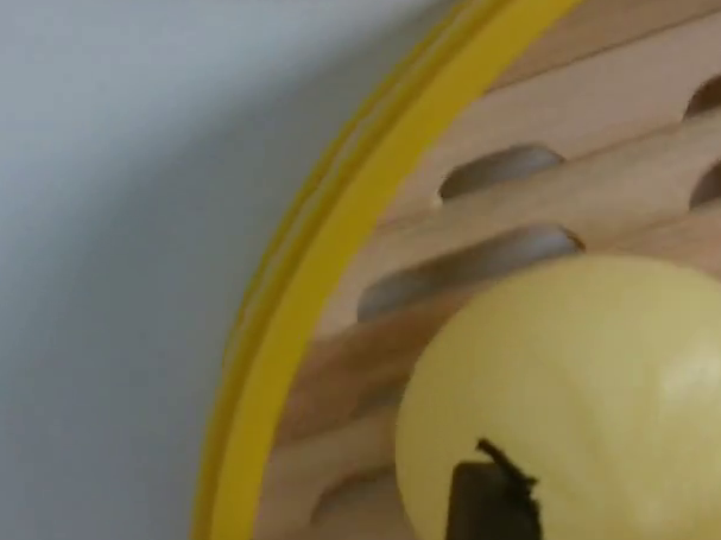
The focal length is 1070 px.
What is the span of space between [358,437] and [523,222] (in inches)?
1.64

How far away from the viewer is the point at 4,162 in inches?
7.37

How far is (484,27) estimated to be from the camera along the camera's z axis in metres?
0.123

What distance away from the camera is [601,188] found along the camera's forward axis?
0.552 feet

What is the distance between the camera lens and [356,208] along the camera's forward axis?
0.411 feet

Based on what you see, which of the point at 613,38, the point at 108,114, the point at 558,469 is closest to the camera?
the point at 558,469

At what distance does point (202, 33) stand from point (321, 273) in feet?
0.257

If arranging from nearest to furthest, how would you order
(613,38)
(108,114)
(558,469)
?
(558,469)
(613,38)
(108,114)

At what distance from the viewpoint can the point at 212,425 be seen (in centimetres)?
13.5

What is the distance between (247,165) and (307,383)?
4.9cm

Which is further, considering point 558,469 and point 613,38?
point 613,38

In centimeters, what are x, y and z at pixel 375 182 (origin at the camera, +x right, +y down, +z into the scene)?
(0.2, -1.0, 12.5)

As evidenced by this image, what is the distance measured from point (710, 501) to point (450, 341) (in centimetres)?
3.9

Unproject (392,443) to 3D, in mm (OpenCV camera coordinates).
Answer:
(5, 27, 165)

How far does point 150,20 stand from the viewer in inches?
7.36

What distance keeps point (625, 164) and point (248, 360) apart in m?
0.072

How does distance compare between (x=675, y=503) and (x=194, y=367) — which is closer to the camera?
(x=675, y=503)

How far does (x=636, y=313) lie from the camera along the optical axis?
0.461ft

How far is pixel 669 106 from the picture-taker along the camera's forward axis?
0.167 metres

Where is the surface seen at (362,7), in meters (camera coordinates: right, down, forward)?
(0.000, -0.046, 0.190)

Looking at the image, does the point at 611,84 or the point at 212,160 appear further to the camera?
the point at 212,160

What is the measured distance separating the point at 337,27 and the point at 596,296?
7.6 centimetres

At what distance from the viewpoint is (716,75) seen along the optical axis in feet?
0.551
